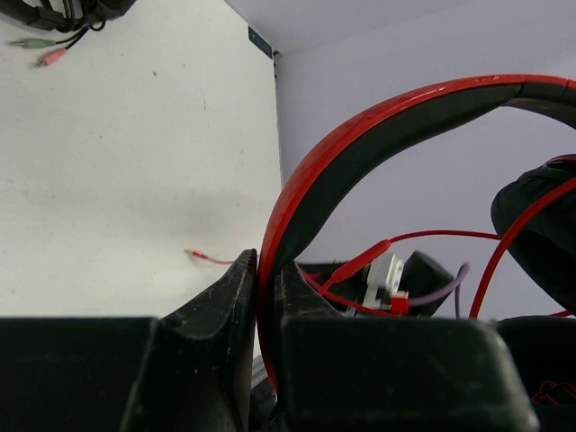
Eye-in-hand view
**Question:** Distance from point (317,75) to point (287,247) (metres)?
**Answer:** 0.858 metres

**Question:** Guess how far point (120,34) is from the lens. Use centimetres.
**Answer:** 45.5 centimetres

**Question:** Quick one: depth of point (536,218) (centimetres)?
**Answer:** 13.5 centimetres

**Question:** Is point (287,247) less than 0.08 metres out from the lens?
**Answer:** no

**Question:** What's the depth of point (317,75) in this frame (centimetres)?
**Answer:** 88.4 centimetres

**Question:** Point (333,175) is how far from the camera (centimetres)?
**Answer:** 11.0 centimetres

